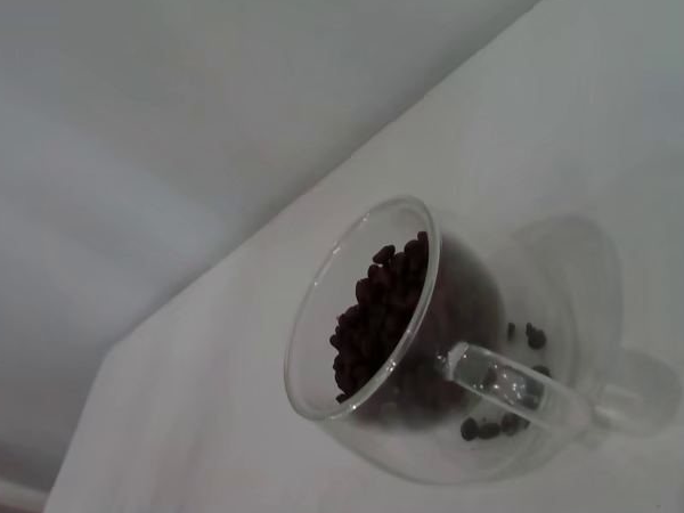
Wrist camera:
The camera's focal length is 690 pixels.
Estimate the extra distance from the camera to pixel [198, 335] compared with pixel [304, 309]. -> 349 mm.
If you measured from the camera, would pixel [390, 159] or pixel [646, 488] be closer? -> Pixel [646, 488].
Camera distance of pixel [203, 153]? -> 559 mm.
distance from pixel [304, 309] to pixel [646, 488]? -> 133 mm.
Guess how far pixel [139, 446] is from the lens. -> 620 mm.
